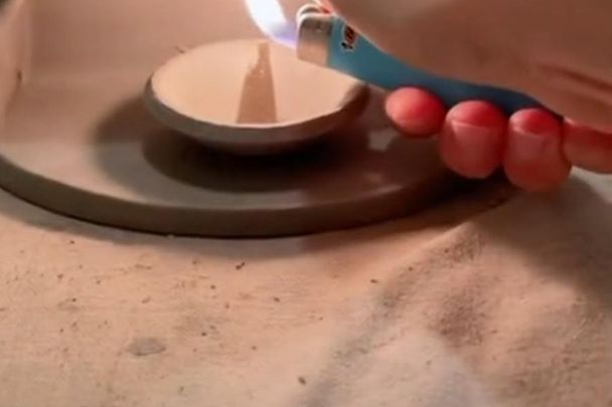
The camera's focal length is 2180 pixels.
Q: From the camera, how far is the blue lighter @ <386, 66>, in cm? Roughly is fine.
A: 59
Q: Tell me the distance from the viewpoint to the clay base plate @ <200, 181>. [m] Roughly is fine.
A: 0.60
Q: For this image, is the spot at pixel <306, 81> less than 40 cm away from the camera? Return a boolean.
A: false
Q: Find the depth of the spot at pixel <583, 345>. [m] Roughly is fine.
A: 0.53
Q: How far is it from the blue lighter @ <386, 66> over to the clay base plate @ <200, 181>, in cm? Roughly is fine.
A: 6
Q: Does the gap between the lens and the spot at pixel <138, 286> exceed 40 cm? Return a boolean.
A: true
